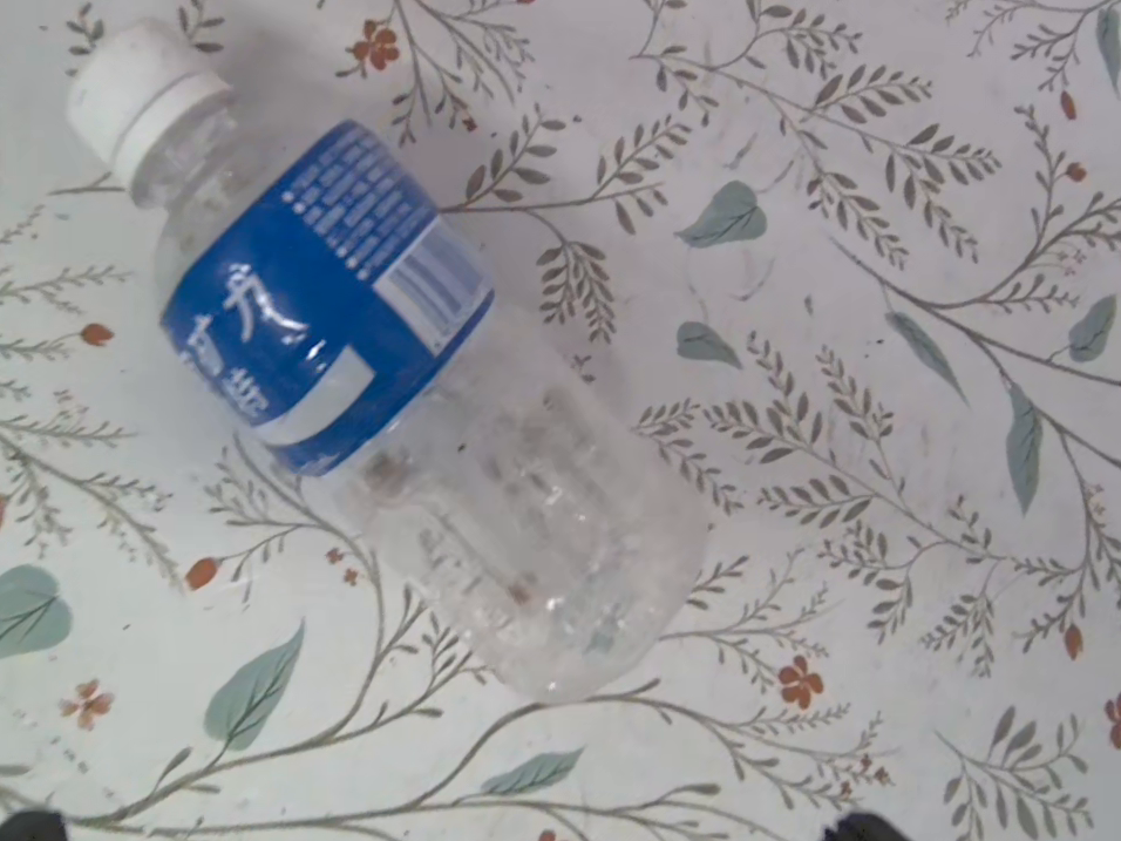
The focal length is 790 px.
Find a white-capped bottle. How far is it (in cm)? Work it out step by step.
Location: (335, 319)
Edges: (267, 447), (476, 252)
Size in pixels = √((476 - 267)² + (447 - 252)²) = 286 px
True size ≈ 5.8 cm
Depth = focal length × true size / size in pixels = 790 × 5.8 / 286 = 16.0 cm
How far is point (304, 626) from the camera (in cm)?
20.4
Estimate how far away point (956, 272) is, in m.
0.27
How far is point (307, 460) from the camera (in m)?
0.16
